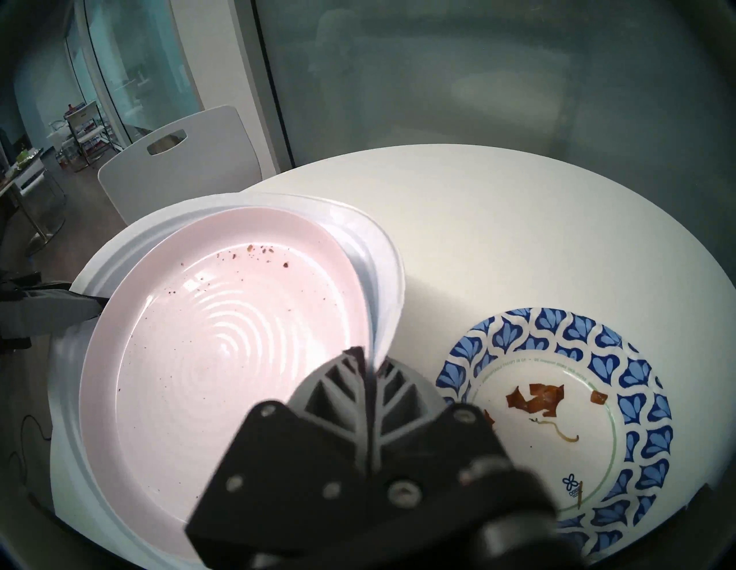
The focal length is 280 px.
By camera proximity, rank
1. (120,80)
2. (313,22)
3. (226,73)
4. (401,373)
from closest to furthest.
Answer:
(401,373), (313,22), (226,73), (120,80)

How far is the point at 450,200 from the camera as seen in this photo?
1.327ft

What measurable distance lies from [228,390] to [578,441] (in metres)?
0.249

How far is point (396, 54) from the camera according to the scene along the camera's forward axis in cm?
60.9

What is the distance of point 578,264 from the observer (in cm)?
30.0

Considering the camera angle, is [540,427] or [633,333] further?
[633,333]

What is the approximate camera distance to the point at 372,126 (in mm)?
798

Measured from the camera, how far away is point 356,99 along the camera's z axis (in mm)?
766

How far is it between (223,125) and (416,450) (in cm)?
99.4

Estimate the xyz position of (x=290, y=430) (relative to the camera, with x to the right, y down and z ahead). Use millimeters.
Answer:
(-19, 38, 67)

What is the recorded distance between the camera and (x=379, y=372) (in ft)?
0.343

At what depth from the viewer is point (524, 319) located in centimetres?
21.6

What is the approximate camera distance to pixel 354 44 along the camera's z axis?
0.648m

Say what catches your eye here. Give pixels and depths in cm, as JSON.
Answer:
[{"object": "small blue-and-white patterned bowl-like plate", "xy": [571, 366], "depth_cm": 21.6}]

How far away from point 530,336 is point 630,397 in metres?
0.094

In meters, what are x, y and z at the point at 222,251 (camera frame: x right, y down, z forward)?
(-0.094, -0.018, 0.180)

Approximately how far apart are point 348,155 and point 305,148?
1.928 feet

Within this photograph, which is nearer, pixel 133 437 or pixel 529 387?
pixel 133 437
